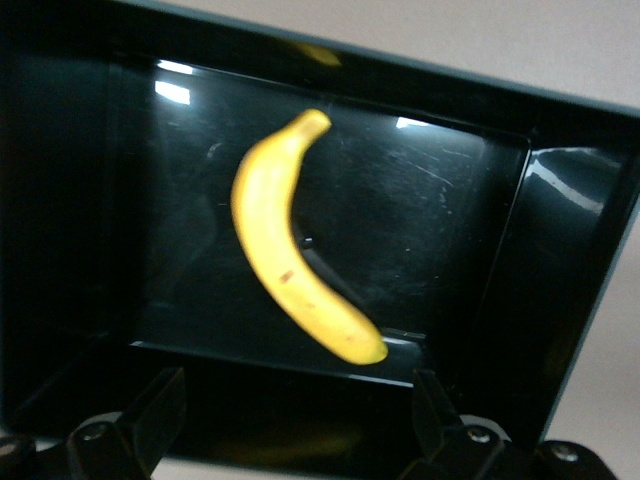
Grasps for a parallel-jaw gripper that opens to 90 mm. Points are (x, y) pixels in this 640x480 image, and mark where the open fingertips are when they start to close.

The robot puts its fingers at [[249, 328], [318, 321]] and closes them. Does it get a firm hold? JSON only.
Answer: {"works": false, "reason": "finger_hits_object"}

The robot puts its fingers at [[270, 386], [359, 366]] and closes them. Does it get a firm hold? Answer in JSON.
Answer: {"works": false, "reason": "misses"}

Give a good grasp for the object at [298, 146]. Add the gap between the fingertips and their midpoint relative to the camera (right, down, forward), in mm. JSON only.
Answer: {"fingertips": [[246, 269], [324, 247]], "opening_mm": 60, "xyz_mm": [-28, 10, 288]}

